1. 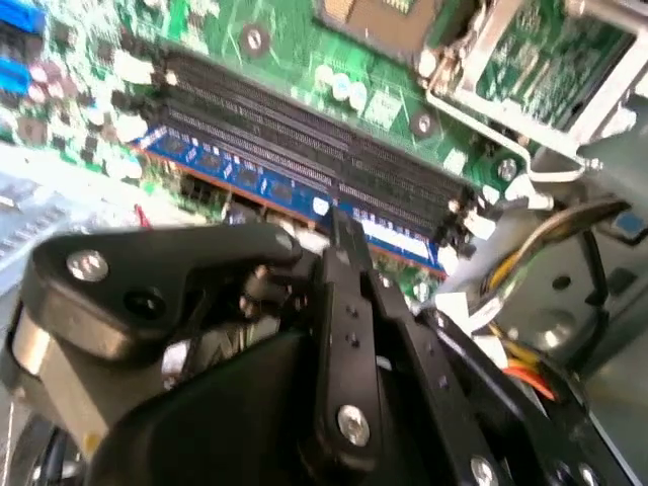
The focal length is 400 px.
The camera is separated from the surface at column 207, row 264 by 8.7 cm.
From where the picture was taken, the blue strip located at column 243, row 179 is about 15.8 cm away.
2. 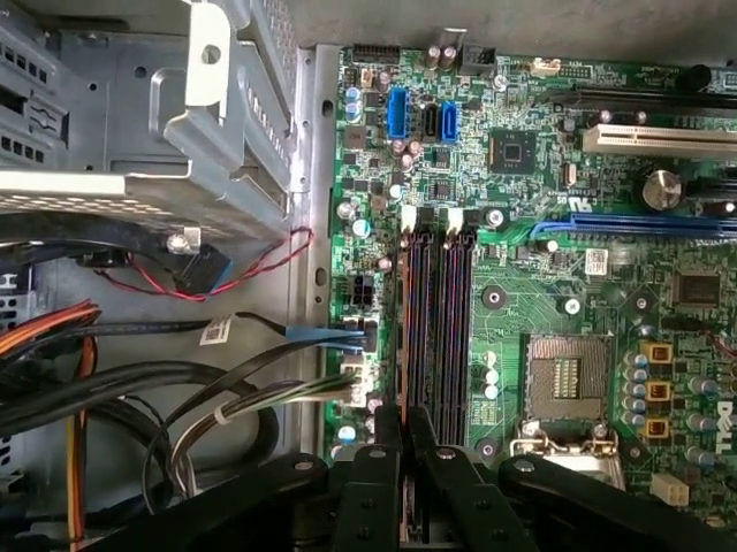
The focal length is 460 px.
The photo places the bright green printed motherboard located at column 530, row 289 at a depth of 22.4 cm.
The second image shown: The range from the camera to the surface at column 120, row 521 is 19.1 cm.
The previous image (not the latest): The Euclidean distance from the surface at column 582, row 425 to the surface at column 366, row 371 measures 14.5 cm.
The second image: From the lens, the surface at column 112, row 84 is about 22.7 cm away.
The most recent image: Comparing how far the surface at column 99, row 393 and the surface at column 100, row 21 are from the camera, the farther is the surface at column 100, row 21.
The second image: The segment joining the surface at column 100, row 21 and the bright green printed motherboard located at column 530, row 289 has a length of 24.5 cm.
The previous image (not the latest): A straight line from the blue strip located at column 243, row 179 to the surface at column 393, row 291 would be 7.5 cm long.
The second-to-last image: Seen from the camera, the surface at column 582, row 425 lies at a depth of 16.6 cm.
